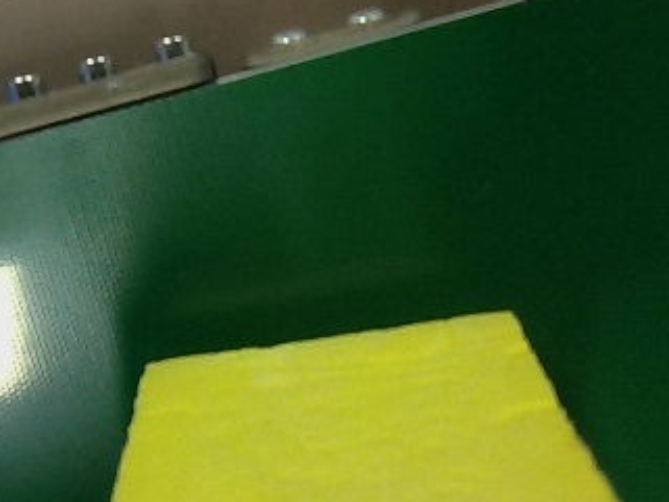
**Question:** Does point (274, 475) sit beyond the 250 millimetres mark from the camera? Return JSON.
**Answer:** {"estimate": false}

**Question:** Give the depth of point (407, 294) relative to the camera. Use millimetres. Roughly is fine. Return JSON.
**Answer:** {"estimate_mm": 179}

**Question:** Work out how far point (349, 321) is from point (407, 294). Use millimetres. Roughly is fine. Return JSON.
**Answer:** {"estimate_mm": 12}

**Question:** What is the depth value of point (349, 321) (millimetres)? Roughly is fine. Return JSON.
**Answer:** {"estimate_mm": 179}

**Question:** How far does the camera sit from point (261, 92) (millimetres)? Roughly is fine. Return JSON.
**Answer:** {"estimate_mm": 171}

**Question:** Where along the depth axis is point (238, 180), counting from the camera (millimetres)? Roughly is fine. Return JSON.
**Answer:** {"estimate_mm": 173}

